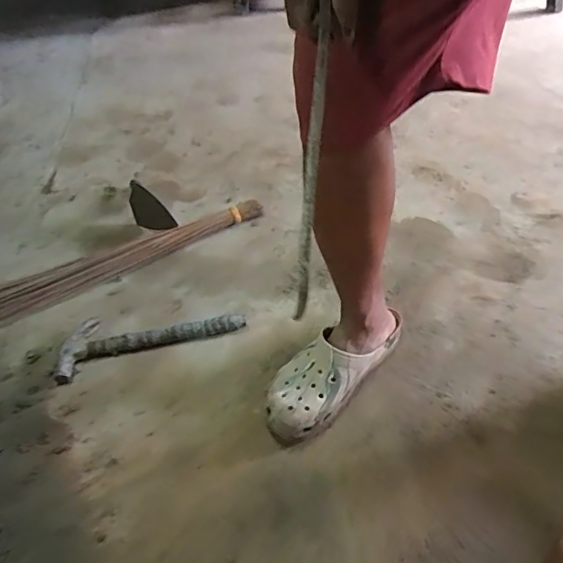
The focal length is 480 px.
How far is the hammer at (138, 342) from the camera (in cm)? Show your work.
Opposite edges: (53, 375), (242, 315)
Actual span parallel to the image plane ≈ 37.1 cm
Span in pixels = √((242 − 53)² + (375 − 315)²) = 198 px
Distance from the camera = focal length × actual span / span in pixels = 480 × 37.1 / 198 = 89.9 cm
